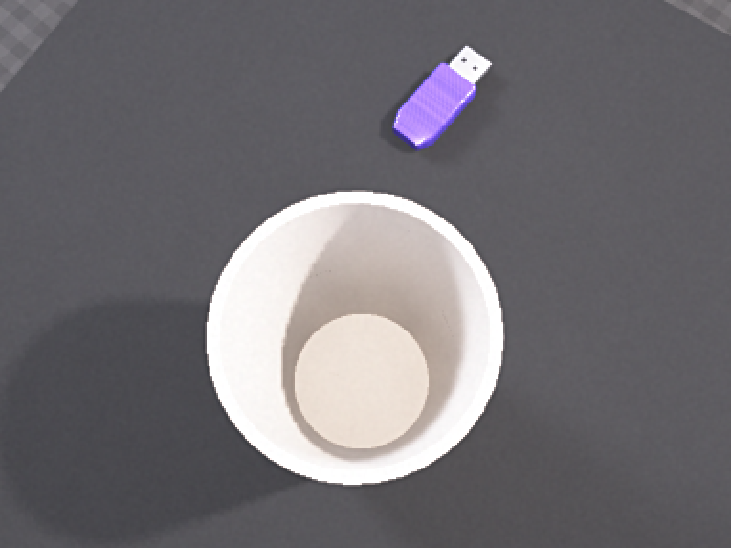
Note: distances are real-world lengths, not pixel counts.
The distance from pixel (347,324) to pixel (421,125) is 8 cm.
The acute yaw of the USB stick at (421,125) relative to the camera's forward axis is 43 deg.
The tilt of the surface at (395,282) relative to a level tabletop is 83 deg.
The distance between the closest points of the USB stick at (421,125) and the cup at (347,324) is 6 cm.
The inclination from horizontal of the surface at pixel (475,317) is 83 deg.
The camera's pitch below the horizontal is 75 deg.
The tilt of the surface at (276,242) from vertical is 8 deg.
